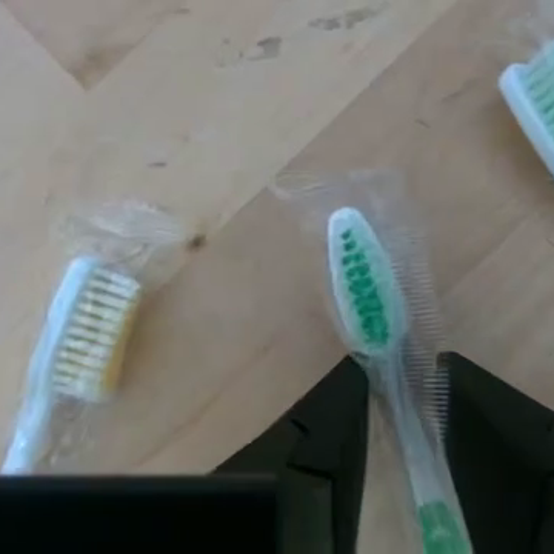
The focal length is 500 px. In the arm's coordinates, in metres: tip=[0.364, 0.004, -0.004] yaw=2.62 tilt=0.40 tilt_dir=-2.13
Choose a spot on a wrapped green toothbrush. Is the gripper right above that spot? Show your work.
Wrapped green toothbrush: pixel (388, 347)
Where the gripper would land: (399, 368)
Gap right in the image ≈ -0.003 m
Gap up in the image ≈ 0.005 m
Image right, in the arm's axes = (cos(yaw), sin(yaw)) = (cos(2.62), sin(2.62)) = (-0.867, 0.498)
Image up, in the arm's axes = (-sin(yaw), cos(yaw)) = (-0.498, -0.867)
Move = gap right × image right + gap up × image up = -0.003 × (-0.867, 0.498) + 0.005 × (-0.498, -0.867) = (0.000, -0.006) m
New position = tip + move = (0.364, 0.004) + (0.000, -0.006) = (0.364, -0.002) m
Length of the move = √(0.000² + (-0.006)²) = 0.006 m
Lined up (within 0.02 m)? 0.006 < 0.02, so yes
